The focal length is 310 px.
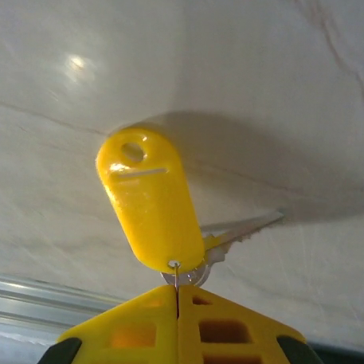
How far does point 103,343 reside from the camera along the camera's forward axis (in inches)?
2.47

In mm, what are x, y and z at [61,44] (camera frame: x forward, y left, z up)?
(62, 24, 27)

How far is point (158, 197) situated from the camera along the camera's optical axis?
3.18 inches

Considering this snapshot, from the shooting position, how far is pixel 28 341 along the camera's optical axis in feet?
0.648

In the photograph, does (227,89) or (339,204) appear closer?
(227,89)

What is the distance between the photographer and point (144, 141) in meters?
0.073

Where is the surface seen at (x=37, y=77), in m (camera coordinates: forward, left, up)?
(0.067, 0.031, 0.023)

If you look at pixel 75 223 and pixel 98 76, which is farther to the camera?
pixel 75 223

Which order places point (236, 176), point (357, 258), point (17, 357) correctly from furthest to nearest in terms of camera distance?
point (17, 357), point (357, 258), point (236, 176)

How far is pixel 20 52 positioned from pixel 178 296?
6.8cm

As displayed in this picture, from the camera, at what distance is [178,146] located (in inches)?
3.09

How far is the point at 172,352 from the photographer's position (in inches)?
2.31

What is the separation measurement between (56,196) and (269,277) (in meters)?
0.085

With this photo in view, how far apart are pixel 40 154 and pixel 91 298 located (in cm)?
9.0

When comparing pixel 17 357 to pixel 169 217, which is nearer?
pixel 169 217

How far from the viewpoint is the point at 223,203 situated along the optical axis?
0.304ft

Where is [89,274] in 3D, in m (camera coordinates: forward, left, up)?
(0.129, 0.039, -0.039)

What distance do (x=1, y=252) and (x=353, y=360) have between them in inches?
8.02

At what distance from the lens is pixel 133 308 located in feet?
0.249

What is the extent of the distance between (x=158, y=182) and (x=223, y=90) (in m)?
0.027

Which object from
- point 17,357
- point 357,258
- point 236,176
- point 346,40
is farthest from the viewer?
point 17,357

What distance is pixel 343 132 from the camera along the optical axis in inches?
2.88

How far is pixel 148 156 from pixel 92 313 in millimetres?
119
